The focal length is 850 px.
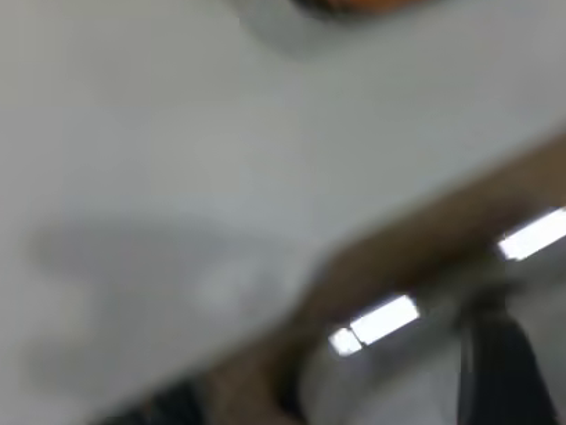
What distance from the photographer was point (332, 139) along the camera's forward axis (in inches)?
19.85

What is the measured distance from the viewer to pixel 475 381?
0.345ft

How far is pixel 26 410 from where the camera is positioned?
1.571 ft

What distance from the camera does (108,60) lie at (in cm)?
48.5

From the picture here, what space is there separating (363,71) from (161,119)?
123mm

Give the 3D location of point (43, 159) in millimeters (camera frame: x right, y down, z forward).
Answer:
(-132, -29, 480)

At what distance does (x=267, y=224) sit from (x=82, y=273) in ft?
0.35

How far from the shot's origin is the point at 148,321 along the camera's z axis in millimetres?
489

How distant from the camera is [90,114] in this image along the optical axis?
19.04 inches

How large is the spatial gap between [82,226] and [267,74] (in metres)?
0.14

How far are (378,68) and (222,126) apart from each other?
101 millimetres

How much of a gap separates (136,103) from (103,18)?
0.166 feet

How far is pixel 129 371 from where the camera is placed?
0.49 metres

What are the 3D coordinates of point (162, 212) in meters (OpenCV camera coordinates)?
(-0.068, 0.000, 0.490)

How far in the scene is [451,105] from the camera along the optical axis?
20.29 inches

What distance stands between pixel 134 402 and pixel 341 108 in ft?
0.68

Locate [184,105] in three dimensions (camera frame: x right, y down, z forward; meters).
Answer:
(-0.056, -0.062, 0.491)

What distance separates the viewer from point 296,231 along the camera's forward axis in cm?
50.1
